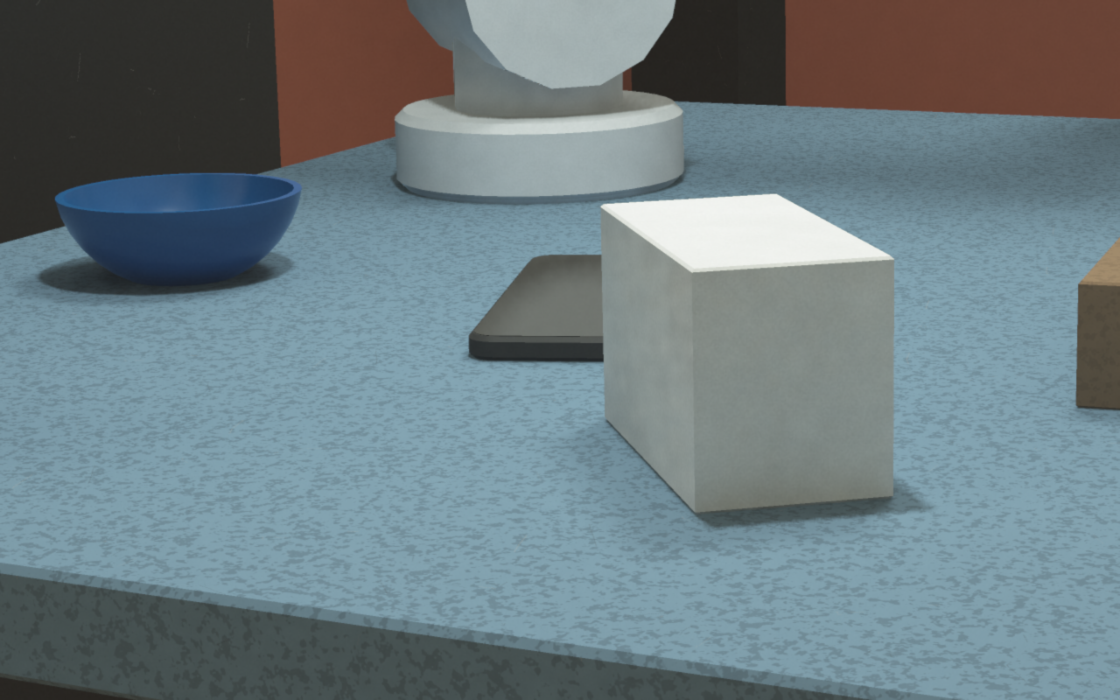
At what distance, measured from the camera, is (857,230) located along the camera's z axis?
1.06m

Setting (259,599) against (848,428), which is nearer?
(259,599)

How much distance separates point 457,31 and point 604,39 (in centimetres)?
6.7

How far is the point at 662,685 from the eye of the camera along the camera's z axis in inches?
22.15

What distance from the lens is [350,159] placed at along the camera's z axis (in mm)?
1280

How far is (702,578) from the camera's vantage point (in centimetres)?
61.6

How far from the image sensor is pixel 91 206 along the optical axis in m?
1.01

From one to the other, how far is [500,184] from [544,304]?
0.26 meters

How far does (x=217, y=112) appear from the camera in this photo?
5.053 feet

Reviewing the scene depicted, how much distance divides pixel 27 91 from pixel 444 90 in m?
2.31

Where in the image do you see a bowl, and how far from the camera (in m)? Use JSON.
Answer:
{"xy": [179, 234], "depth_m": 0.951}

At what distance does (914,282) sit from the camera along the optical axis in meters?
0.95

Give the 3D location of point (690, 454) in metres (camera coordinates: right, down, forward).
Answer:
(0.033, 0.027, 0.667)

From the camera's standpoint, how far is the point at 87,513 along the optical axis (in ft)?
2.24

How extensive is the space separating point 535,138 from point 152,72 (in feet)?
1.37

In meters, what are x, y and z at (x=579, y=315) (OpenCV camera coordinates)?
(0.007, -0.011, 0.870)

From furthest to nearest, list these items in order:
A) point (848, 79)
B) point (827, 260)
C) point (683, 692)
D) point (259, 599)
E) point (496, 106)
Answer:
point (848, 79) → point (496, 106) → point (827, 260) → point (259, 599) → point (683, 692)

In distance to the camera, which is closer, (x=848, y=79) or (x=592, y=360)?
(x=592, y=360)
